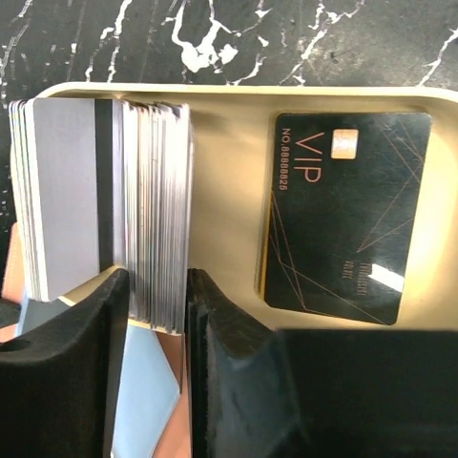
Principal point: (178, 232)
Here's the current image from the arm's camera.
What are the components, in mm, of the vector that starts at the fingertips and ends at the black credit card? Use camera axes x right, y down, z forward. (74, -41, -4)
